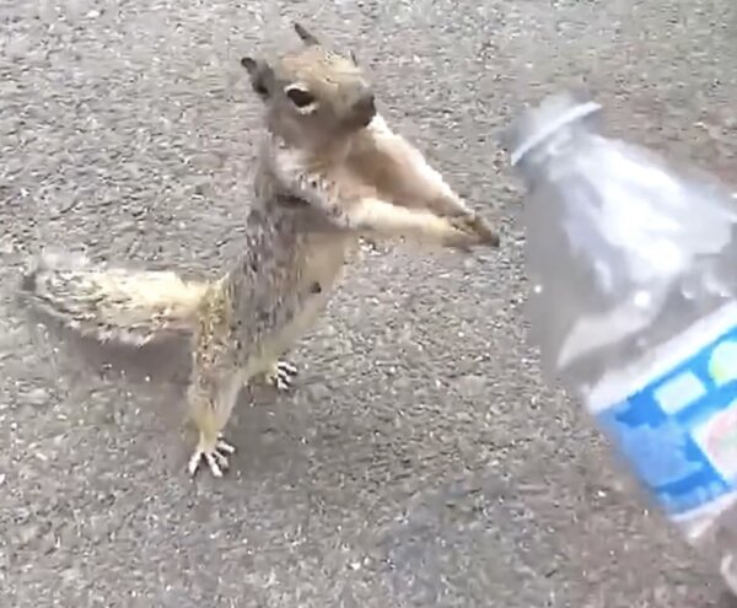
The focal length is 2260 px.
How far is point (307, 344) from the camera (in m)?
0.96
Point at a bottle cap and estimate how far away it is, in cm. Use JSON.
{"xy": [547, 120], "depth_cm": 77.7}
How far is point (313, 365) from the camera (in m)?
0.95
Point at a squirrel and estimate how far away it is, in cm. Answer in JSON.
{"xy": [280, 245], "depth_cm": 87.0}
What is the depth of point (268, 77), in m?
0.84
